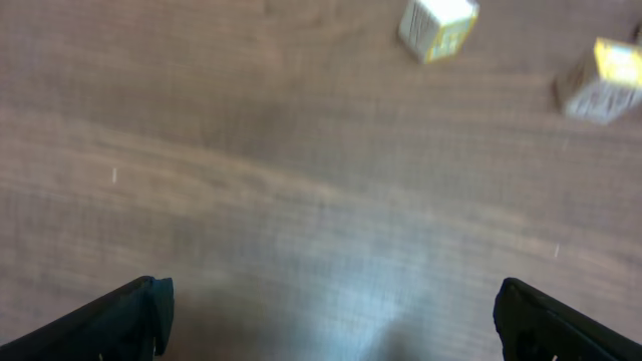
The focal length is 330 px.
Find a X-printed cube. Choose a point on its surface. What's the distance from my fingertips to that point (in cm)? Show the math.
Where the fingertips would meet: at (318, 296), depth ≈ 9.5 cm
X-printed cube: at (437, 21), depth ≈ 18.9 cm
Ahead = object depth - fingertip depth = 18.9 - 9.5 = 9.4 cm
Right of the fingertips ≈ 6.9 cm
Down from the fingertips ≈ -12.7 cm
Total distance = sqrt(ahead^2 + right^2 + down^2) = sqrt(9.4^2 + 6.9^2 + (-12.7)^2) = 17.2 cm
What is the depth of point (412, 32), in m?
0.207
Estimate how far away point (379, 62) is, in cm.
20.8
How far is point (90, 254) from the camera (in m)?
0.134
